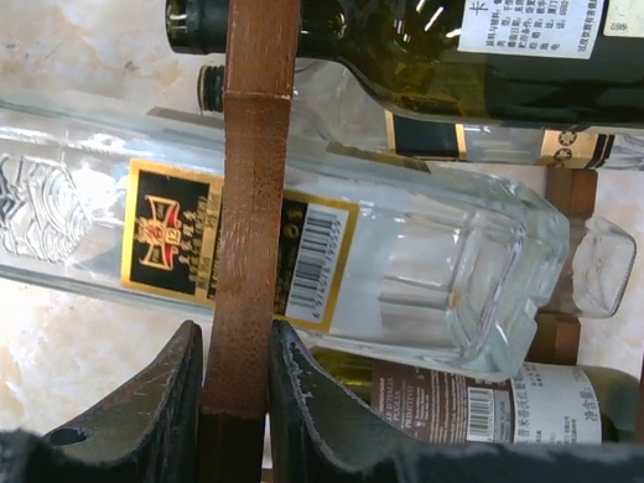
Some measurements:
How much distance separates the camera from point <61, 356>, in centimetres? roughly 36.1 centimetres
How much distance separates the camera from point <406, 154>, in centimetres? roughly 31.0 centimetres
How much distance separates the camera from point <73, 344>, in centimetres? roughly 36.2 centimetres
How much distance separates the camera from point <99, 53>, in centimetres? roughly 36.1 centimetres
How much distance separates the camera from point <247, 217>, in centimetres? roughly 13.5 centimetres
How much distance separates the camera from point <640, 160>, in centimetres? roughly 30.3 centimetres
